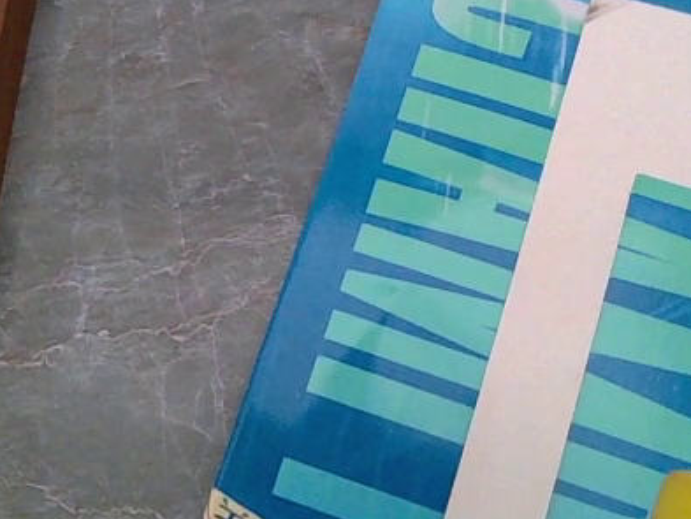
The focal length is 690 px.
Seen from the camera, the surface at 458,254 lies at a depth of 19.4 centimeters.
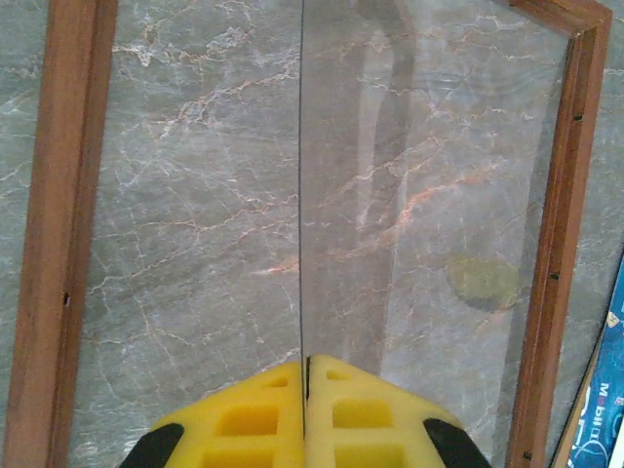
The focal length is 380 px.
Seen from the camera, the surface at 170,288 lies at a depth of 18.3 centimeters.
